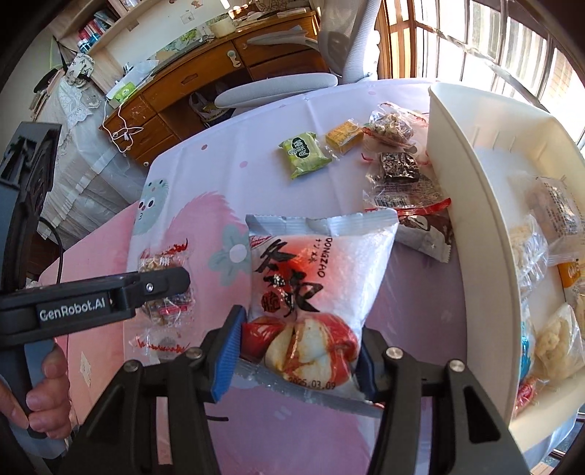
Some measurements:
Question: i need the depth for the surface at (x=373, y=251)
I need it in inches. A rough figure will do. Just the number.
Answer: 4

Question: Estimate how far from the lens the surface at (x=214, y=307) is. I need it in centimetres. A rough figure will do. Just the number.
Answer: 22

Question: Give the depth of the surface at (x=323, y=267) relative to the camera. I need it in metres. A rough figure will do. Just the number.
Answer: 0.09

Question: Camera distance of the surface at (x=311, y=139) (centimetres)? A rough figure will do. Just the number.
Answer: 24

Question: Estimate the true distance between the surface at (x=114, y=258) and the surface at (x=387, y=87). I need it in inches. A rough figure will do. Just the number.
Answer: 31

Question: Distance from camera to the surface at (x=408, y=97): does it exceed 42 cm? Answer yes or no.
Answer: No.

